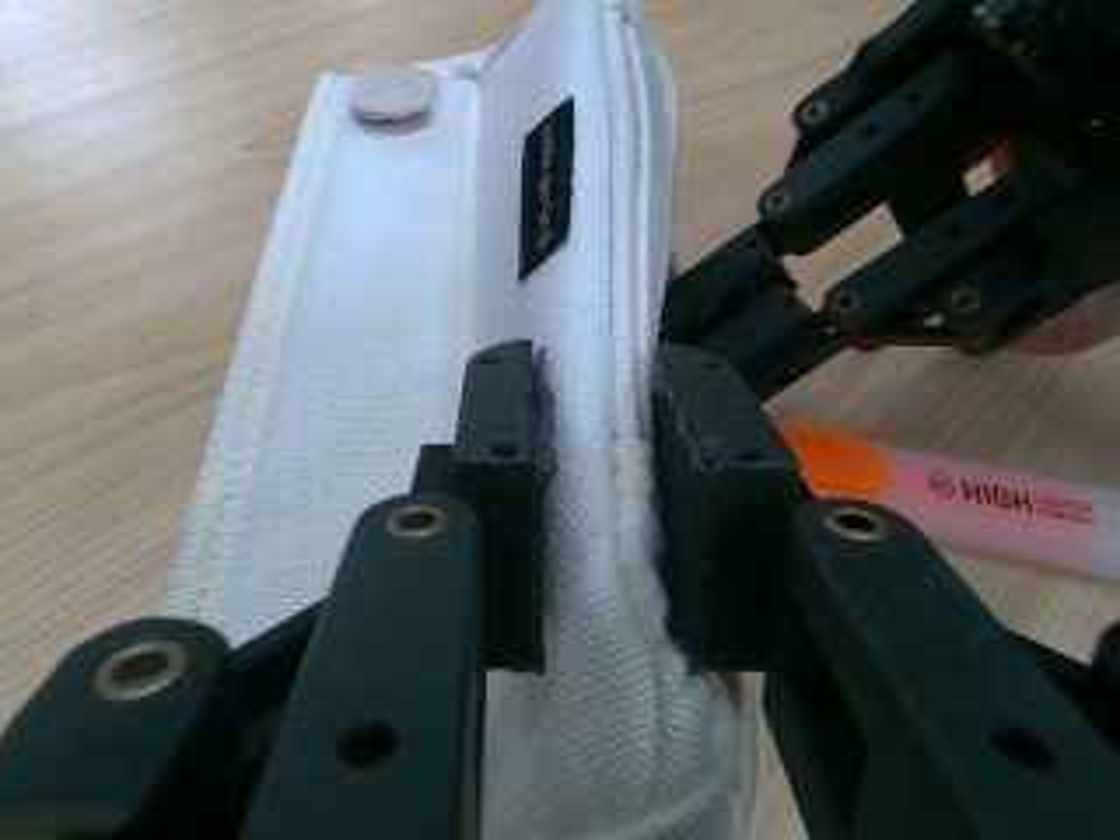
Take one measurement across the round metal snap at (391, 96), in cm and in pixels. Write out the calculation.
True size ≈ 2.5 cm
Endpoints: (351, 96), (432, 96)
Apparent size = 432 - 351 = 81 px
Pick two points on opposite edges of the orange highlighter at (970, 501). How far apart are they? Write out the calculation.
True size ≈ 2.2 cm
Endpoints: (961, 547), (978, 468)
Apparent size = √((978 - 961)² + (547 - 468)²) = 81 px
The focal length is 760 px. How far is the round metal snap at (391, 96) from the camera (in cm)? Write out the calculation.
Depth = focal length · true size / apparent size = 760 · 2.5 / 81 = 23.5 cm
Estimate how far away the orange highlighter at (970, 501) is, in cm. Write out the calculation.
Depth = focal length · true size / apparent size = 760 · 2.2 / 81 = 20.6 cm
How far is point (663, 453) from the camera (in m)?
0.099
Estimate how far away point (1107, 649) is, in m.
0.060
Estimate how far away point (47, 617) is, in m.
0.160
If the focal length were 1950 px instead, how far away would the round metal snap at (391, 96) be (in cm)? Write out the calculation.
Depth = focal length · true size / apparent size = 1950 · 2.5 / 81 = 60.2 cm
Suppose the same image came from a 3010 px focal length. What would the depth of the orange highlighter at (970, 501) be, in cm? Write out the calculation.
Depth = focal length · true size / apparent size = 3010 · 2.2 / 81 = 81.8 cm
